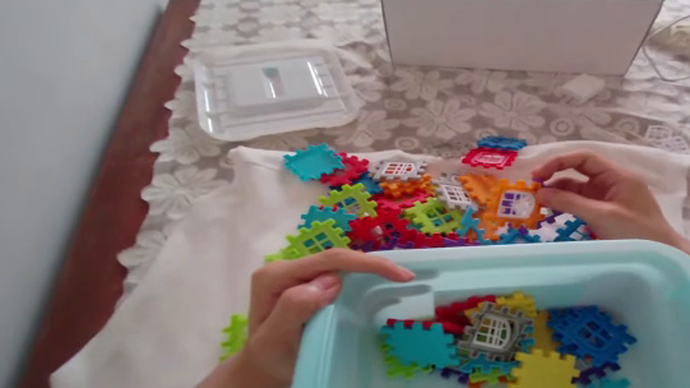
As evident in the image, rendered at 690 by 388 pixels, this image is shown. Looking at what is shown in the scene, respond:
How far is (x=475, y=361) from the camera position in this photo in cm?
26.5

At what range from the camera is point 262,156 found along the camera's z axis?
18.30 inches

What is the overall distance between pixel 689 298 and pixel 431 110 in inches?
16.64

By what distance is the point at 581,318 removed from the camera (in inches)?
10.81

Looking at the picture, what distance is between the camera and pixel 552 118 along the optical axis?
485mm

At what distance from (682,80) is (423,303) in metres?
0.588

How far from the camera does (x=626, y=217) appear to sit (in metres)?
0.252

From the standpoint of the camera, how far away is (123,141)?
1.920 feet

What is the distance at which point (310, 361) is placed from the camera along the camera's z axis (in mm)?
207

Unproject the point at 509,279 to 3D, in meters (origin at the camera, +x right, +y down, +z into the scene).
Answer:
(0.113, 0.079, 0.257)

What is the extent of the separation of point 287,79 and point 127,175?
250 mm

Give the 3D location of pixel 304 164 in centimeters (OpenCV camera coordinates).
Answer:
(-3.6, -3.7, 45.4)

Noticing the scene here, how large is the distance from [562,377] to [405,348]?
0.119 m

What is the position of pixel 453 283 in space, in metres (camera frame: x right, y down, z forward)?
(0.073, 0.082, 0.265)

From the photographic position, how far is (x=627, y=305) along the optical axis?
0.842 feet

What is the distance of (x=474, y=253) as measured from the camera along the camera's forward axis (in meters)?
0.248
